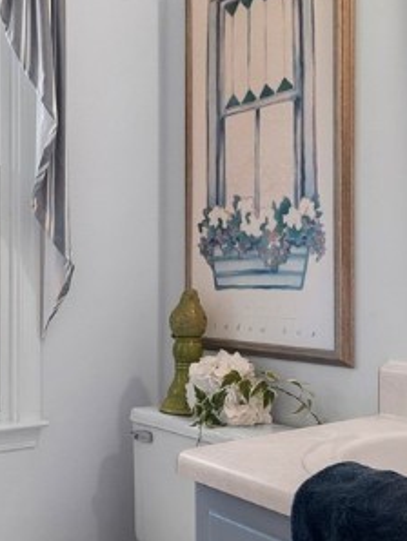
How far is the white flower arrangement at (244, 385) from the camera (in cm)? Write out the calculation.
Edges: (186, 402), (311, 397)
True size ≈ 31.4 cm
Size in pixels = √((311 − 186)² + (402 − 397)²) = 125 px
Focal length ≈ 720 px
Depth = focal length × true size ÷ size in pixels = 720 × 31.4 ÷ 125 = 180.9 cm
